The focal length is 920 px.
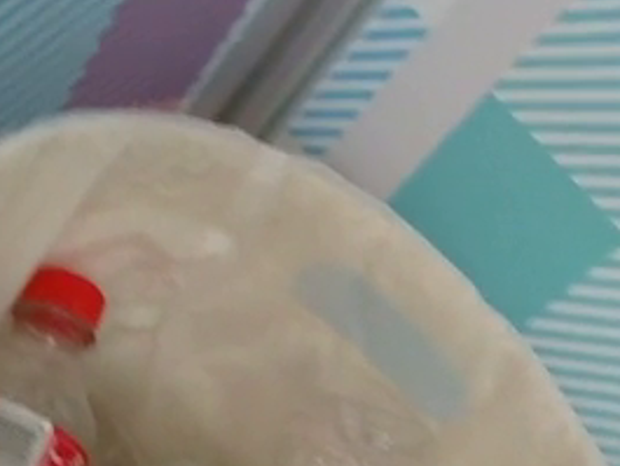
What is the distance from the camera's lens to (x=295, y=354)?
39.6 cm

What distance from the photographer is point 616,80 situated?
383 mm

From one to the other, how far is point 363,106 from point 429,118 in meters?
0.033

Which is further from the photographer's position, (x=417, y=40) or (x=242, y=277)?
(x=417, y=40)

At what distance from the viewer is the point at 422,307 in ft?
1.215

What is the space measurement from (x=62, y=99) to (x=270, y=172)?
0.284 feet

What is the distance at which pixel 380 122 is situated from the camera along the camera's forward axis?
440 millimetres

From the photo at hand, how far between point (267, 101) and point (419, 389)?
0.507ft

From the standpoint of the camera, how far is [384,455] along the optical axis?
392 mm

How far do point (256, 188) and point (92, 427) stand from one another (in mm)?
107

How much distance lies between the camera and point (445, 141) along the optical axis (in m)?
0.426

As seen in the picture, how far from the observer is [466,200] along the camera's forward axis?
427 mm

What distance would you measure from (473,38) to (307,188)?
11.2cm

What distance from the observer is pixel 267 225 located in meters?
0.360

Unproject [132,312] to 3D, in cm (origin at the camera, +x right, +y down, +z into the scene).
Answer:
(-7.3, 3.3, 37.4)

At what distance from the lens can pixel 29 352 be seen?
0.314 metres

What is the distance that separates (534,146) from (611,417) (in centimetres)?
12.7

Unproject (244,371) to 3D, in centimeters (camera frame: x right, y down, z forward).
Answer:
(-2.9, 6.1, 40.3)

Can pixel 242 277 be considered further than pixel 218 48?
No

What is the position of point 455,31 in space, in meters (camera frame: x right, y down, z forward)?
(0.062, -0.086, 0.413)
